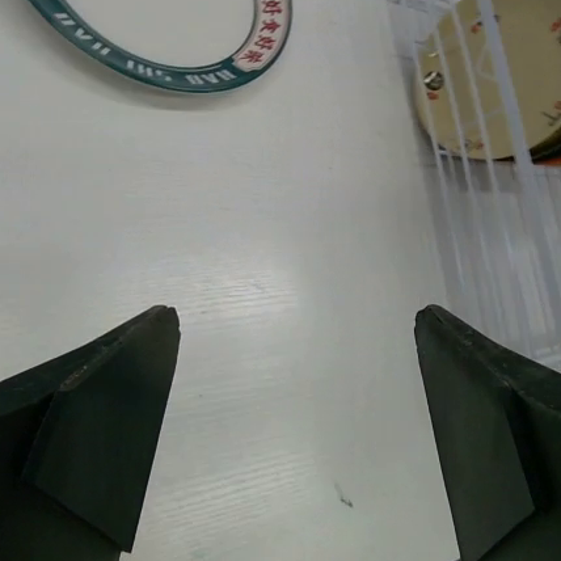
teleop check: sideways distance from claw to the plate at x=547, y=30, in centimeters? Should be 19.1cm right.
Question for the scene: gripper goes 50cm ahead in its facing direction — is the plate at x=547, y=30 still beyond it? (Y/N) N
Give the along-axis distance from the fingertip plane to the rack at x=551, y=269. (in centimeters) Something like 14.2cm.
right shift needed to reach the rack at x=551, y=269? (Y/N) Y
